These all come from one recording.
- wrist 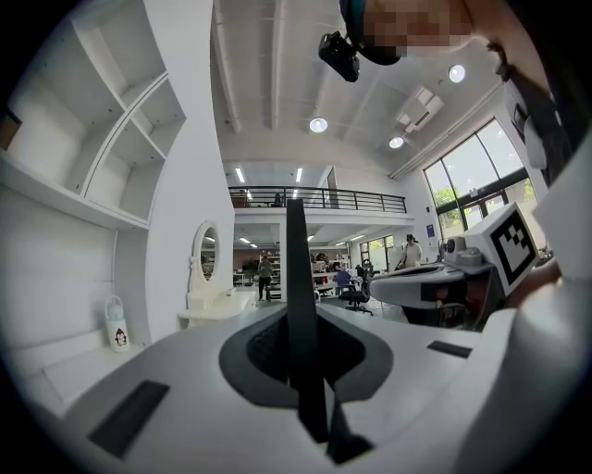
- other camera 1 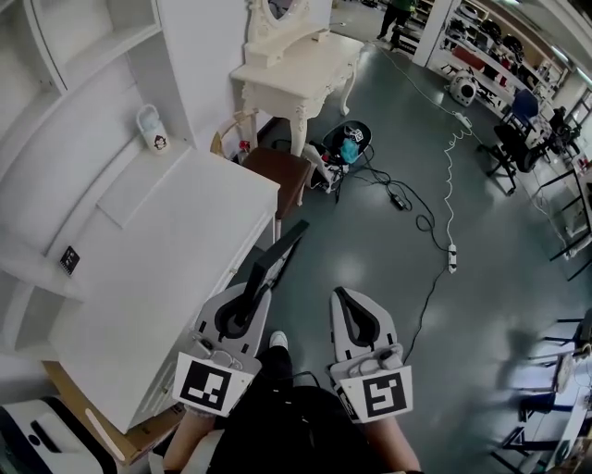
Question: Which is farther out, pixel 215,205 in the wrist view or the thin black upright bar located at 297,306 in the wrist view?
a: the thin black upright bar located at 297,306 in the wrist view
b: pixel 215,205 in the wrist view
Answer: b

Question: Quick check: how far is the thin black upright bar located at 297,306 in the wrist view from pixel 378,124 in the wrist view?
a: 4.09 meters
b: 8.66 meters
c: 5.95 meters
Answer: c

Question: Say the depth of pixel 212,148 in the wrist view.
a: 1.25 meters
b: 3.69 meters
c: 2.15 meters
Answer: a

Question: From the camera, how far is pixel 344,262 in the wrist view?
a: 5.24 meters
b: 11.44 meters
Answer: a

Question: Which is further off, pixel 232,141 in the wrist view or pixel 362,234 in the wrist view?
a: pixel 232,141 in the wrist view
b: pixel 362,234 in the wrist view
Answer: b

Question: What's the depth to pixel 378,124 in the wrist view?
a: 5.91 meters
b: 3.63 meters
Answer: b

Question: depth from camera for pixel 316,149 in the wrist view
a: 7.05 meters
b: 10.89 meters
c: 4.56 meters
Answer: c

